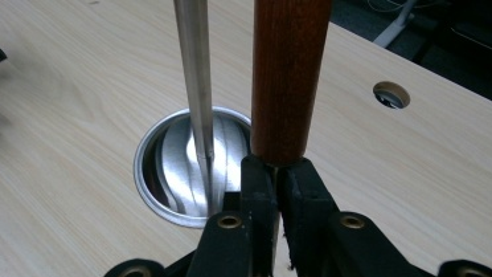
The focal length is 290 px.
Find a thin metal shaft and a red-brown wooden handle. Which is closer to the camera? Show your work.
Thin metal shaft: pixel (195, 62), depth ≈ 18.9 cm
Red-brown wooden handle: pixel (290, 20), depth ≈ 6.6 cm
Depths: 6.6 < 18.9
Closer: red-brown wooden handle
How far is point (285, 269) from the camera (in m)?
0.258
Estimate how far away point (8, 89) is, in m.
0.342
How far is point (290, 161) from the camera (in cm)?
9.2
